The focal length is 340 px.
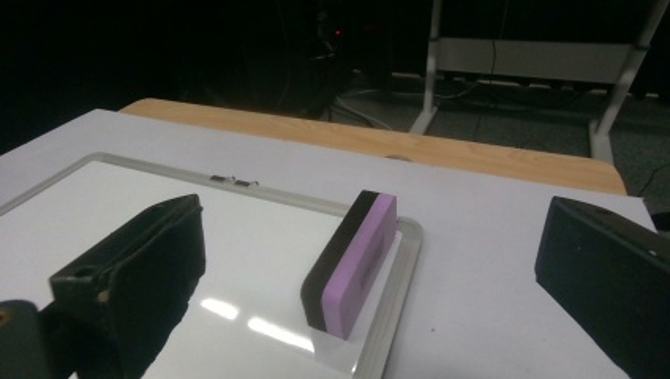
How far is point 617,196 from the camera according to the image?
33.7cm

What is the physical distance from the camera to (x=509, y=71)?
1.536 metres

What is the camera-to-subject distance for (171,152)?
47.2 cm

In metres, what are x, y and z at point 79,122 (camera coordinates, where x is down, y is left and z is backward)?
(-0.114, 0.436, -0.583)

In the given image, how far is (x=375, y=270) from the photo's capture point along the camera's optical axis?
0.266 metres

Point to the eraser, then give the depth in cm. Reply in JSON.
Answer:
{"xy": [353, 264], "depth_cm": 22.3}

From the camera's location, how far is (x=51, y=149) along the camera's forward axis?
0.513 metres

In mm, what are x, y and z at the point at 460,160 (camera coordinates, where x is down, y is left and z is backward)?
(-37, -161, -439)

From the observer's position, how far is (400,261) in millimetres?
283

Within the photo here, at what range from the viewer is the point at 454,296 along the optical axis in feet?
0.872

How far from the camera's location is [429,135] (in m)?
1.747

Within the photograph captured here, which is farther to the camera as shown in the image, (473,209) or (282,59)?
(282,59)

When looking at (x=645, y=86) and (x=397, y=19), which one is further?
(x=397, y=19)

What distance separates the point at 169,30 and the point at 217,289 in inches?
53.12

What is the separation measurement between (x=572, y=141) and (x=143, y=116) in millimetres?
1761

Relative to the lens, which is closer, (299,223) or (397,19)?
(299,223)

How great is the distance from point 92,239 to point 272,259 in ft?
0.620

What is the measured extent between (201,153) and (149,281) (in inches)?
16.82
